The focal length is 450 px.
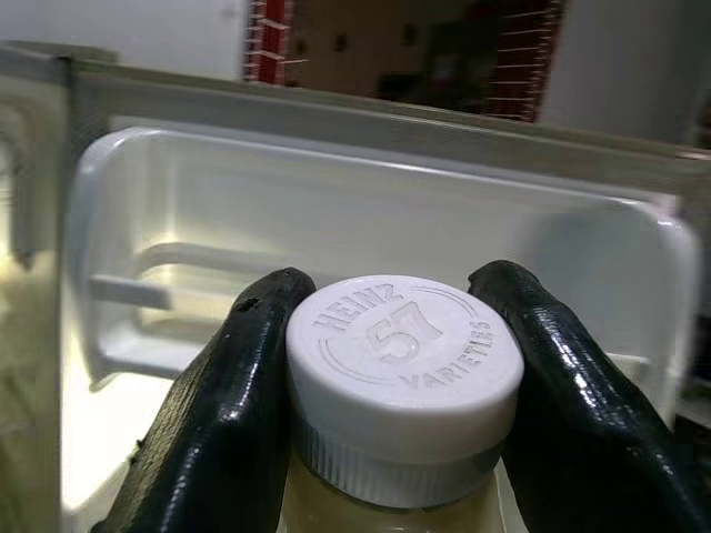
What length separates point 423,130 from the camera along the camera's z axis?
300mm

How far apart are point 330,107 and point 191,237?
0.133 m

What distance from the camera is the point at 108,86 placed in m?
0.314

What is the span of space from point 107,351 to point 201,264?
8.1 centimetres

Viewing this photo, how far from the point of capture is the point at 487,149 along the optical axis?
299 mm

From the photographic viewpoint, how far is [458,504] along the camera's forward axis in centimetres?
6.7

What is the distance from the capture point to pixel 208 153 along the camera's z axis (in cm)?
30.6

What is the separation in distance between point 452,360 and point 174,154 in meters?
0.290

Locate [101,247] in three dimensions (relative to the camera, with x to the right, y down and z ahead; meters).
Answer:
(-0.158, -0.008, 0.280)

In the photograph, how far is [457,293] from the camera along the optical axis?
0.264 feet

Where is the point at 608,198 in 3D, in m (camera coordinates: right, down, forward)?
(0.162, -0.040, 0.288)

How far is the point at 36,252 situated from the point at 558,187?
1.187ft

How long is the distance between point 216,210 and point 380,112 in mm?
131

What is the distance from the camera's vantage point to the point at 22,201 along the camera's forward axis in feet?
0.990

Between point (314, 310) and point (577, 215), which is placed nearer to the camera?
point (314, 310)

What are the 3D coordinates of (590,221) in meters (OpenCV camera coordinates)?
(0.150, -0.025, 0.287)

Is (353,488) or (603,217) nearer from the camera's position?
(353,488)

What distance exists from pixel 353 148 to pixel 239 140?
0.259 feet

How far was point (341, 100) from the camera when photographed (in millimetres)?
304

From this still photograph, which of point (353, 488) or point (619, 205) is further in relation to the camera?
point (619, 205)

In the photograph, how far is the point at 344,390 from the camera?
60 millimetres
